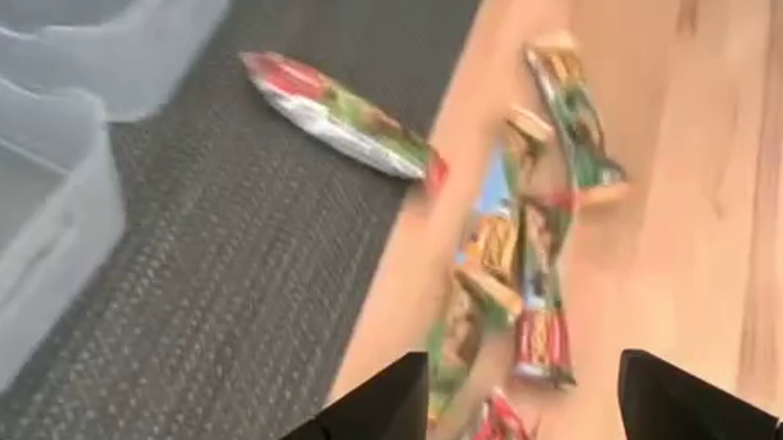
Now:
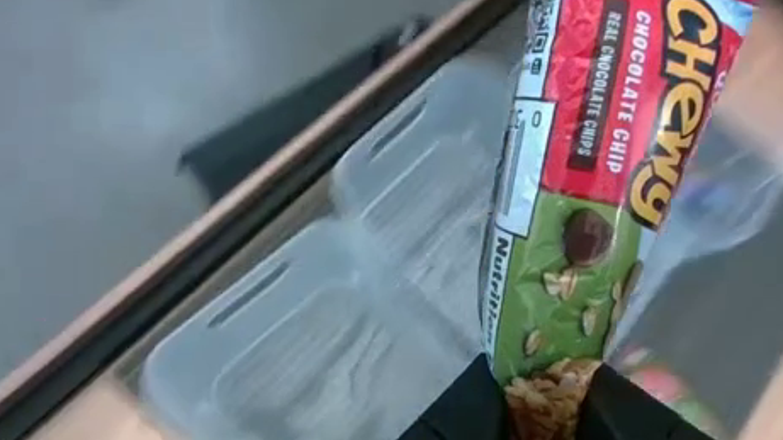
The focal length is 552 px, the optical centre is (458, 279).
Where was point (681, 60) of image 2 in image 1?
moved
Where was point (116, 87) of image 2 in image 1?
out of view
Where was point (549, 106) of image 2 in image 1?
moved
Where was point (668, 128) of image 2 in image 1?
moved
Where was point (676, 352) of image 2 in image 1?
[339, 61]
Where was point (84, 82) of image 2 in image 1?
out of view
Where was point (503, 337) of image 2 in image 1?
moved
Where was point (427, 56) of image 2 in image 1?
out of view
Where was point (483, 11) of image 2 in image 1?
out of view
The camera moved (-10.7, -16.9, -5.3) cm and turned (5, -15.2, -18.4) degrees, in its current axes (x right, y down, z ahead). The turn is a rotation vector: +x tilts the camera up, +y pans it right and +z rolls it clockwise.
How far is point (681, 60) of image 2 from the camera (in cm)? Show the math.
Match in image 1: it moved, so can't triangulate
Depth by eye ≈ 8.0 cm
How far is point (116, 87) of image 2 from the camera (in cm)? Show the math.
Match in image 1: out of view, so can't triangulate
Depth by eye ≈ 131.9 cm
